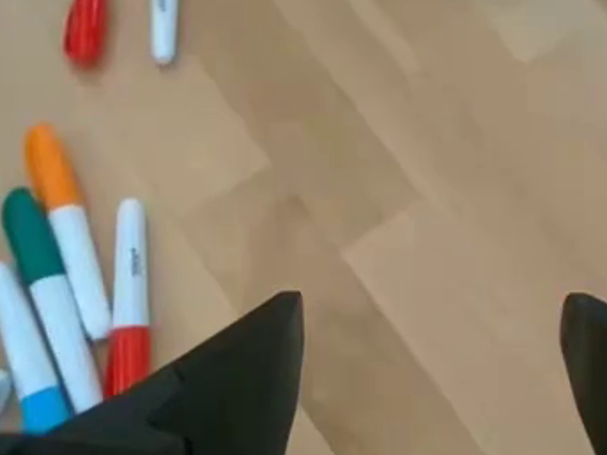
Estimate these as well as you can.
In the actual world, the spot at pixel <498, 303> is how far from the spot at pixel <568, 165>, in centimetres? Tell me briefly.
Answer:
Just about 8.3 cm.
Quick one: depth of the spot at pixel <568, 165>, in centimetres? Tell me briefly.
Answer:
26.9 cm or so.
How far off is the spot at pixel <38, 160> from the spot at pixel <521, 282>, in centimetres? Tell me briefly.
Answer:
Best guess: 20.5 cm.
